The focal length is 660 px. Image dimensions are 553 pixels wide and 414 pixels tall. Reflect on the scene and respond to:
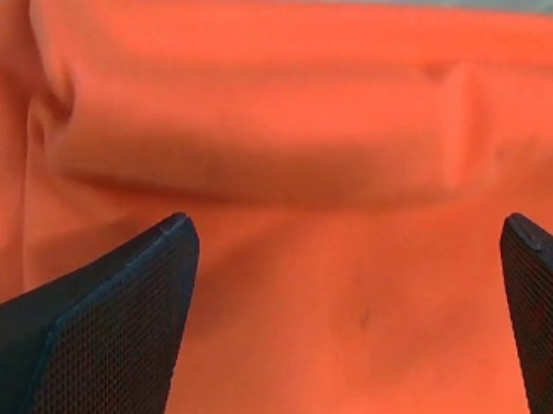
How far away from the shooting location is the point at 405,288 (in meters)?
0.222

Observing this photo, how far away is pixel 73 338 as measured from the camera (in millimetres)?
96

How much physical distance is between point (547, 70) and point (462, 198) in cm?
5.2

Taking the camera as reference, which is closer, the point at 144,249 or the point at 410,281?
the point at 144,249

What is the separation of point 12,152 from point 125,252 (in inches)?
2.62

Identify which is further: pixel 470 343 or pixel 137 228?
pixel 470 343

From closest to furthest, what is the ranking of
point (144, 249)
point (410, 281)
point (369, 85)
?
point (144, 249), point (369, 85), point (410, 281)

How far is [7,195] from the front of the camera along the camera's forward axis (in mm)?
175

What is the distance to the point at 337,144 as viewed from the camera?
171mm

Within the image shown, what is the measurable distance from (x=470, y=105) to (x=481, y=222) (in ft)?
0.180

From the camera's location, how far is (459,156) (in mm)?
192

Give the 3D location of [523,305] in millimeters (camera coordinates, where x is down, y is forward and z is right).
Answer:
(19, 126, 48)

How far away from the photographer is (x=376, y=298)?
0.719 feet

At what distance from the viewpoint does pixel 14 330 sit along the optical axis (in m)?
0.090

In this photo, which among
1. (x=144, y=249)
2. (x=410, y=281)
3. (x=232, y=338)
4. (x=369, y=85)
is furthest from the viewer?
(x=410, y=281)

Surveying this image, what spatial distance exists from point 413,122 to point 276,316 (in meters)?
0.072

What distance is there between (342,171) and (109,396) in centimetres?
9.2

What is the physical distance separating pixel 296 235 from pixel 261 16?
65mm

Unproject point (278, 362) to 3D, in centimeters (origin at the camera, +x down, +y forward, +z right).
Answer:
(4.6, 20.6, 0.1)

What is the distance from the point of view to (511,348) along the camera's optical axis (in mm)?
241

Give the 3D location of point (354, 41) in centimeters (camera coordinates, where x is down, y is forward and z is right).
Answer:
(-5.0, 19.8, 2.4)

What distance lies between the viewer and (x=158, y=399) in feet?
0.431

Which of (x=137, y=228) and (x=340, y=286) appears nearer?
(x=137, y=228)
